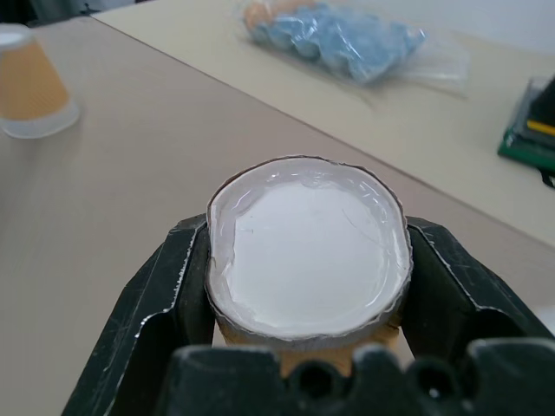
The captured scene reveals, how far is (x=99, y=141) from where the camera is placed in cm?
33.4

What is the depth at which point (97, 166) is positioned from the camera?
1.003ft

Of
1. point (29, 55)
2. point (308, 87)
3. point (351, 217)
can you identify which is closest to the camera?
point (351, 217)

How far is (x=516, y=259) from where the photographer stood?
23.7 centimetres

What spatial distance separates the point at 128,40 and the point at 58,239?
41.7 centimetres

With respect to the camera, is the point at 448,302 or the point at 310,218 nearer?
the point at 448,302

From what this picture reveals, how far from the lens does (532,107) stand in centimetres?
31.3

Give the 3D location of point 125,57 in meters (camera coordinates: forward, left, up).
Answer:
(0.491, 0.212, 0.215)

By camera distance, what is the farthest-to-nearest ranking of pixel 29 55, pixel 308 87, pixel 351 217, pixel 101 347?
pixel 308 87
pixel 29 55
pixel 351 217
pixel 101 347

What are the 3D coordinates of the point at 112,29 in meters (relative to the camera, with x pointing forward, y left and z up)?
(0.575, 0.271, 0.301)

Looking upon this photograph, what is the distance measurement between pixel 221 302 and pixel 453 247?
0.164ft

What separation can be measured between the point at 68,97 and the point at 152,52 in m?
0.189

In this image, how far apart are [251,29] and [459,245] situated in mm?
483

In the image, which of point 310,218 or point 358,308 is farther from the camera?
point 310,218

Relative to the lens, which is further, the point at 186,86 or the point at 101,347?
the point at 186,86

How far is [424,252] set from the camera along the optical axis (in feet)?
0.238

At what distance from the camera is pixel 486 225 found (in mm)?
259

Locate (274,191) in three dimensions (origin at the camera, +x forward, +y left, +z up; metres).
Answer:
(0.098, -0.001, 0.004)

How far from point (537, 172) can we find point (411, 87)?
173 millimetres

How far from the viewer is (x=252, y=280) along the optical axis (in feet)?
0.254

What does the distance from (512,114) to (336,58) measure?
0.670 feet

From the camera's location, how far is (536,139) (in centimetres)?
30.2

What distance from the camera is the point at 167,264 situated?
0.224ft
